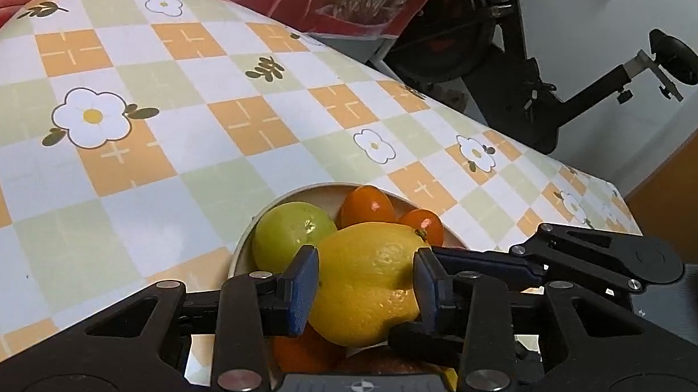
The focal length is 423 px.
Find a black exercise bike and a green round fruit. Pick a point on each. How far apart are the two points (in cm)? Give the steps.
Black exercise bike: pixel (511, 28), depth ~ 127.0 cm
Green round fruit: pixel (293, 233), depth ~ 20.7 cm
Difference across the image ~ 69.1 cm
Depth difference = 127.0 - 20.7 = 106.3 cm
Straight-line distance = sqrt(difference across the image**2 + depth difference**2) = sqrt(69.1**2 + 106.3**2) = 126.8 cm
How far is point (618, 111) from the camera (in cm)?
133.5
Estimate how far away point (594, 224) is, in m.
0.523
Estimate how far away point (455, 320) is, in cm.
10.1
